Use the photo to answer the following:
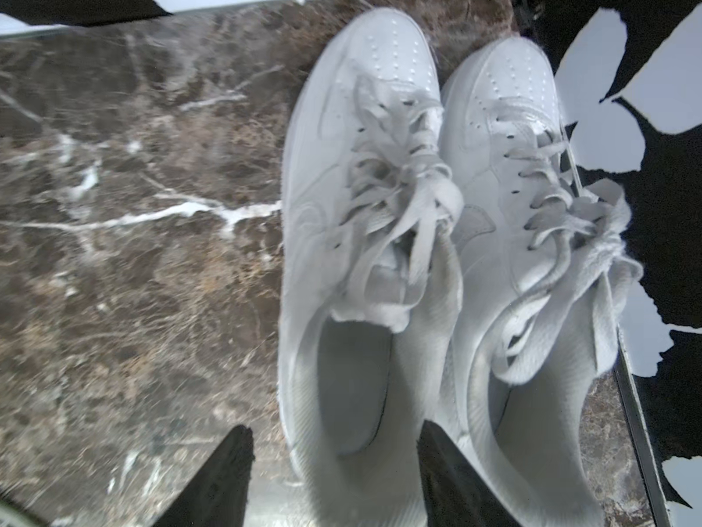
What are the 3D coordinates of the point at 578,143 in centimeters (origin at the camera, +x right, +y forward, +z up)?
(23.8, 33.1, 11.7)

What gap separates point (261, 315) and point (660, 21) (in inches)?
15.03

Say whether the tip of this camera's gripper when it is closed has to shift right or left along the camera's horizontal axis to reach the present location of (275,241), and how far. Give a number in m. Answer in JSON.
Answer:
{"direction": "left", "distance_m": 0.050}

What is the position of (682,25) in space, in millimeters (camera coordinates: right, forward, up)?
(252, 249, 170)

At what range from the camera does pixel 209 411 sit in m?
0.198

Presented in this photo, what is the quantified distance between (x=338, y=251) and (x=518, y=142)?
0.426ft

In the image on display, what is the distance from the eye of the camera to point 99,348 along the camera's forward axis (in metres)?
0.185

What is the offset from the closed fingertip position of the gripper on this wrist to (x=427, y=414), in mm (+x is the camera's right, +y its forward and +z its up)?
(43, 51, -15)

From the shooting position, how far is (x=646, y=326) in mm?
310

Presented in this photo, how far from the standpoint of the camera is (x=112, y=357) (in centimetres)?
18.6

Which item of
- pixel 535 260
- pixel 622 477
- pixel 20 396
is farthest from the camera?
pixel 622 477

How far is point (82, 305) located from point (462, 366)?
0.237 m

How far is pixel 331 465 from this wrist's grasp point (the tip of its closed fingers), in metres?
0.043

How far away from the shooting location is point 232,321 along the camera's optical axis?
0.674 feet

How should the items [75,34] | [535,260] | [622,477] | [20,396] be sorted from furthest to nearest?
[622,477] > [75,34] > [20,396] > [535,260]

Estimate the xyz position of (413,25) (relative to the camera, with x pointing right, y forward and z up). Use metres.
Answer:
(0.039, 0.195, 0.141)

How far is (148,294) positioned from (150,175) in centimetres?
7.7

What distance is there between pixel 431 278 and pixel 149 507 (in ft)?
0.756

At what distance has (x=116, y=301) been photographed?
189 mm

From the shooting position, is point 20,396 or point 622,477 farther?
point 622,477

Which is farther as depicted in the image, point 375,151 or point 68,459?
point 68,459

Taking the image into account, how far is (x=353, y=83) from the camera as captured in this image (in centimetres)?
18.0

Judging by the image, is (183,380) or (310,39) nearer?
(183,380)

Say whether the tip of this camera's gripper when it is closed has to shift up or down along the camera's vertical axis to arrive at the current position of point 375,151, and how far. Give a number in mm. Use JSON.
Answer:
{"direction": "up", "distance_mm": 101}

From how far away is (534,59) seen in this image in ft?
0.688

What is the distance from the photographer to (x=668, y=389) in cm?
30.8

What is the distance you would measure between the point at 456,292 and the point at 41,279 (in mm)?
253
